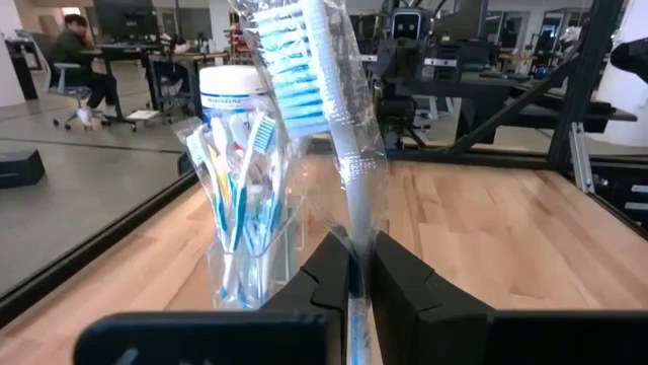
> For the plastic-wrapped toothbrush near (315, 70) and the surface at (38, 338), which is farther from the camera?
the surface at (38, 338)
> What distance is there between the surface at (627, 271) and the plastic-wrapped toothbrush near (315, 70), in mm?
563 mm
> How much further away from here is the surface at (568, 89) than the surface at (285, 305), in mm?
599 mm
